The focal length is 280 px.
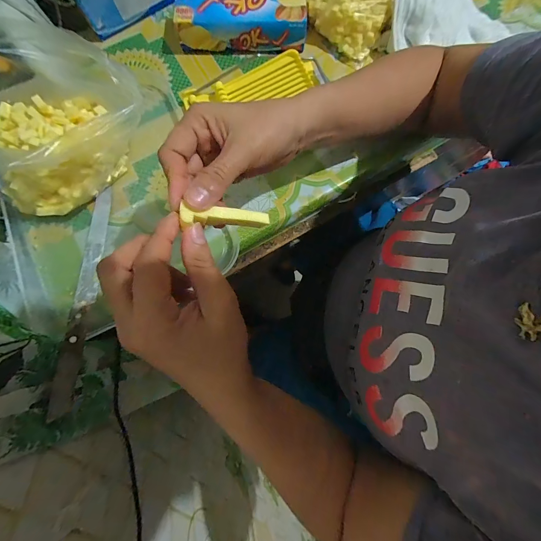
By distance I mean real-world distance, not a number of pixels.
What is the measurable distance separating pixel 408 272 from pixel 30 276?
16.42 inches

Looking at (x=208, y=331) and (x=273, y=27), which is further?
(x=273, y=27)

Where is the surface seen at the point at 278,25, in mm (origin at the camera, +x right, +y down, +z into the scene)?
(11, -327, 348)

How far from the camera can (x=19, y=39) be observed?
27.7 centimetres

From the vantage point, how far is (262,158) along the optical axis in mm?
204

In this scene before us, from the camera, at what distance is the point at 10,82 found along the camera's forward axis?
12.20 inches

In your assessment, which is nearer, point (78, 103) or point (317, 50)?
point (78, 103)

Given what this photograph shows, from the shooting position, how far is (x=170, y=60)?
390mm

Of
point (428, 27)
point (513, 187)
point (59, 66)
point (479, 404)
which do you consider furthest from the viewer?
point (428, 27)

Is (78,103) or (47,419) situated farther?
(78,103)

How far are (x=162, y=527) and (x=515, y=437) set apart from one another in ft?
1.22

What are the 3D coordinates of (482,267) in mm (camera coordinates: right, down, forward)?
(147, -4, 193)

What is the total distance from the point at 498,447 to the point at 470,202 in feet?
0.56

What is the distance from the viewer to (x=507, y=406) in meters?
0.16

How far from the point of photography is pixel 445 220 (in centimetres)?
23.8

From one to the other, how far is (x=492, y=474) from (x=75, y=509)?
31.2 centimetres

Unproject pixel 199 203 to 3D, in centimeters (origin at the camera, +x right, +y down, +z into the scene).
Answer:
(-4.8, -4.6, 18.7)

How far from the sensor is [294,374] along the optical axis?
1.659ft

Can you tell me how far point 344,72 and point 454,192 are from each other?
0.27 metres

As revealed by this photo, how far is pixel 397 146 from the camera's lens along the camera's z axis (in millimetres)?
358

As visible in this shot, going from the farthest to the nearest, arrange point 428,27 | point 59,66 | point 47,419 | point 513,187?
point 428,27, point 59,66, point 47,419, point 513,187

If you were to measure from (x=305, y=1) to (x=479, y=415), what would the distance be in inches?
19.38

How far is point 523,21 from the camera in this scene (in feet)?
1.25
